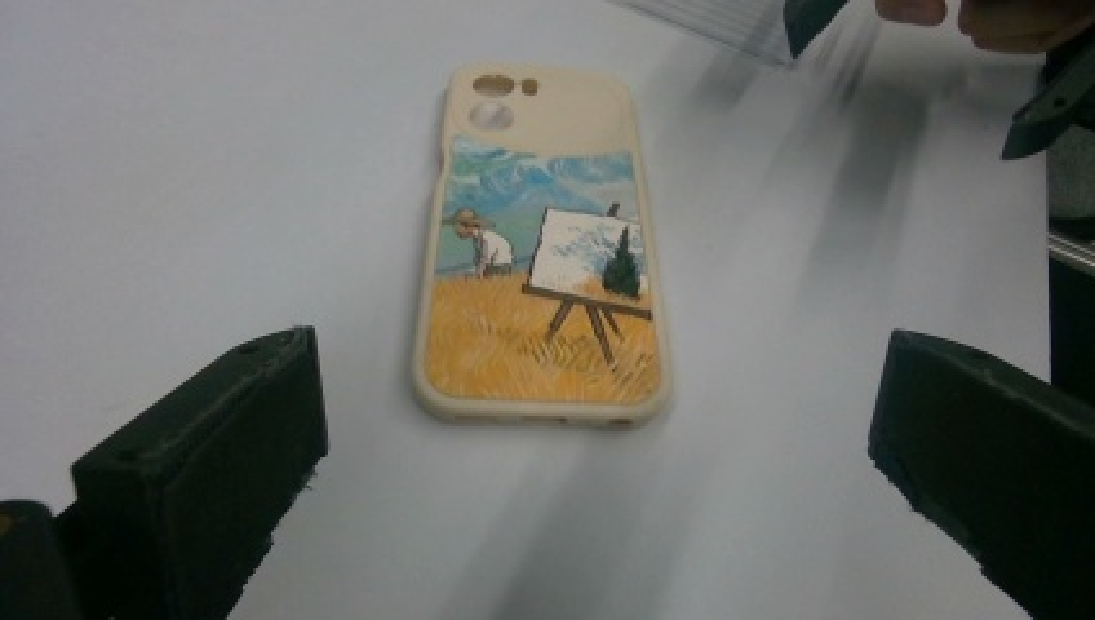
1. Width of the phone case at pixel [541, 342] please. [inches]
I'd put it at 3.2 in.
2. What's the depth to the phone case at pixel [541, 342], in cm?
Approximately 17.5 cm.
